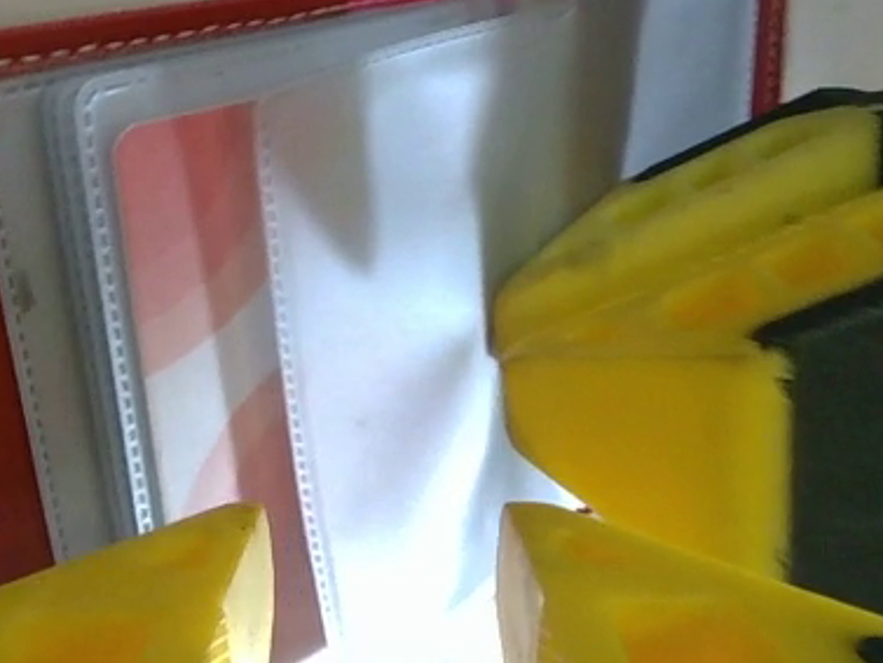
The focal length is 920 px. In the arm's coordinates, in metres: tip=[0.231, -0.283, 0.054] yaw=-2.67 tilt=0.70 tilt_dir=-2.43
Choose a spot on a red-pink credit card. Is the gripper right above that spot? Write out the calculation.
Red-pink credit card: pixel (193, 315)
Where the gripper would land: (227, 428)
Gap right in the image ≈ -0.003 m
Gap up in the image ≈ 0.017 m
Image right, in the arm's axes = (cos(yaw), sin(yaw)) = (cos(-2.67), sin(-2.67)) = (-0.891, -0.454)
Image up, in the arm's axes = (-sin(yaw), cos(yaw)) = (0.454, -0.891)
Move = gap right * image right + gap up * image up = -0.003 * (-0.891, -0.454) + 0.017 * (0.454, -0.891) = (0.010, -0.014) m
New position = tip + move = (0.231, -0.283) + (0.010, -0.014) = (0.241, -0.297) m
Distance to move = sqrt(0.010^2 + (-0.014)^2) = 0.017 m
Lined up (within 0.02 m)? 0.017 < 0.02, so yes
